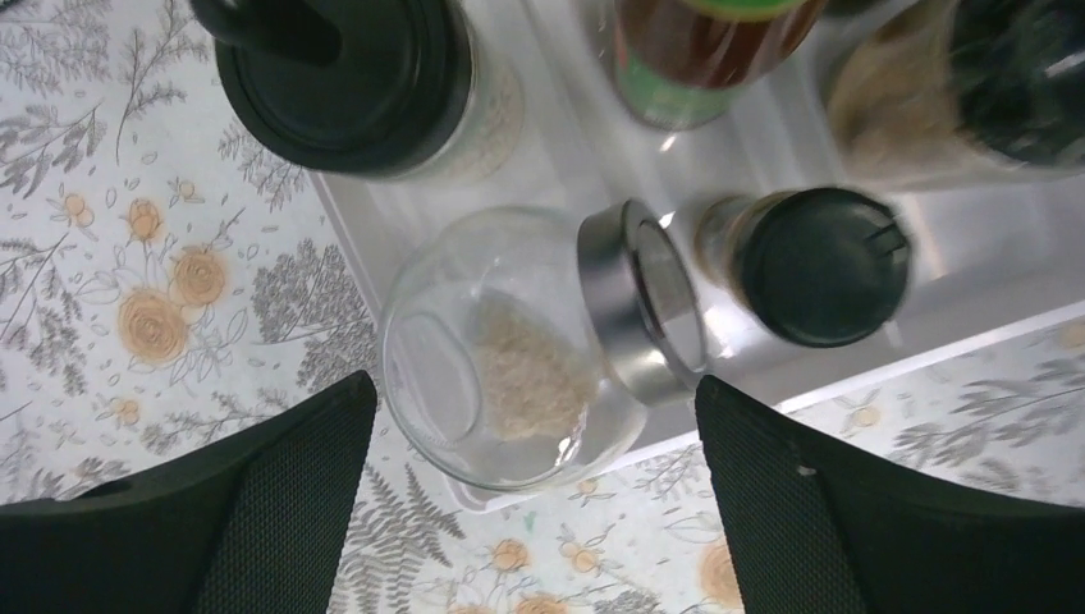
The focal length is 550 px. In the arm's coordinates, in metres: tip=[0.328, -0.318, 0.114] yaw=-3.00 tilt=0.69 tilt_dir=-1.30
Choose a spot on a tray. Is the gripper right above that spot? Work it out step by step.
Tray: pixel (996, 288)
Going straight down, the gripper lands at: (541, 370)
Gap right in the picture ~ 0.182 m
Gap up in the picture ~ 0.014 m
Picture right, in the arm's axes = (cos(yaw), sin(yaw)) = (cos(-3.00), sin(-3.00)) = (-0.990, -0.141)
Picture up, in the arm's axes = (-sin(yaw), cos(yaw)) = (0.141, -0.990)
Move = gap right * picture right + gap up * picture up = 0.182 * (-0.990, -0.141) + 0.014 * (0.141, -0.990) = (-0.178, -0.040) m
New position = tip + move = (0.328, -0.318) + (-0.178, -0.040) = (0.150, -0.358) m
Length of the move = sqrt((-0.178)**2 + (-0.040)**2) = 0.182 m
Lined up (within 0.02 m)? 0.182 >= 0.02, so no
